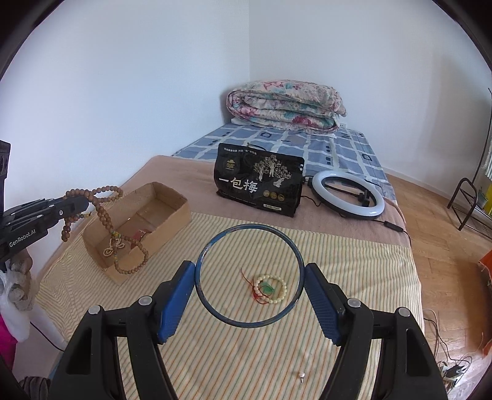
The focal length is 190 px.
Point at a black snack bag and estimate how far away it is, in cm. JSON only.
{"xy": [258, 181], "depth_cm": 47.6}
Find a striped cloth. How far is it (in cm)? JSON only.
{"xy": [354, 255], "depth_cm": 37.0}
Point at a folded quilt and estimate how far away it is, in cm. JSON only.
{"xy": [286, 104], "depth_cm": 99.8}
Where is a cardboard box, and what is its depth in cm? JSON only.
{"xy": [172, 215], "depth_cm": 38.9}
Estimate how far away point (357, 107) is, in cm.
116.7
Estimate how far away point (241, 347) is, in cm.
24.6
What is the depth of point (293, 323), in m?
0.274
